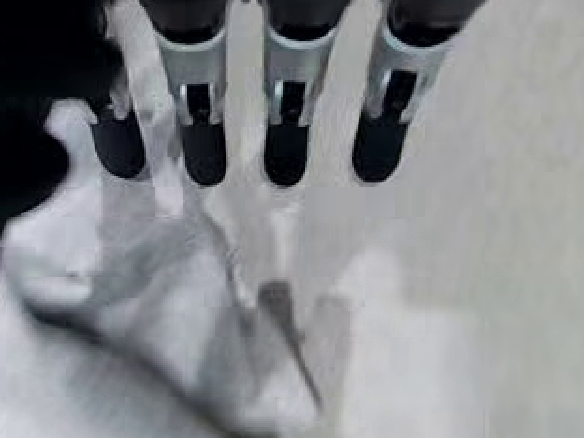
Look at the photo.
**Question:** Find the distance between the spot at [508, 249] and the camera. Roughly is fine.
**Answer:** 22cm

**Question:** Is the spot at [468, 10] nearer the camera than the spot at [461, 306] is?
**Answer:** yep

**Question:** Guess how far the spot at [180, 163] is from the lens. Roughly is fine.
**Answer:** 22cm

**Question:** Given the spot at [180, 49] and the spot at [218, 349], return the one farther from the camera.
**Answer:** the spot at [218, 349]

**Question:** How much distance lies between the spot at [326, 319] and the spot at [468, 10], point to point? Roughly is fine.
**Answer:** 13cm

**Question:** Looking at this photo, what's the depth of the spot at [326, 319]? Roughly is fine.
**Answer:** 21cm

